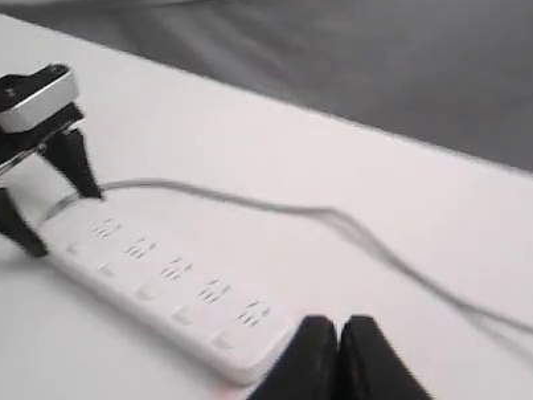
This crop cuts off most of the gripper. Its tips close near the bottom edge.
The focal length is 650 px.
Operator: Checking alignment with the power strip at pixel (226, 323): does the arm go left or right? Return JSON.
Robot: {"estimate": "left"}
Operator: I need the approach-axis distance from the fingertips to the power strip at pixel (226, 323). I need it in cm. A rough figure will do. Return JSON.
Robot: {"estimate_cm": 36}
